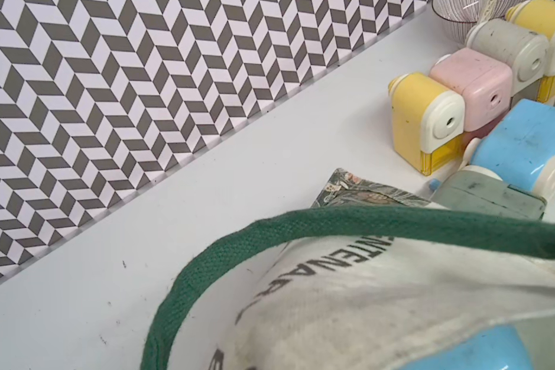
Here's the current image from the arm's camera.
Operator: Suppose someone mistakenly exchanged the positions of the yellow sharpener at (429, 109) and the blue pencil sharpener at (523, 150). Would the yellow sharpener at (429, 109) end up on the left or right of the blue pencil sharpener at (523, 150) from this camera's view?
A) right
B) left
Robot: A) right
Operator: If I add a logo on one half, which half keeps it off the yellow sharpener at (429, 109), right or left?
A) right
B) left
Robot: B) left
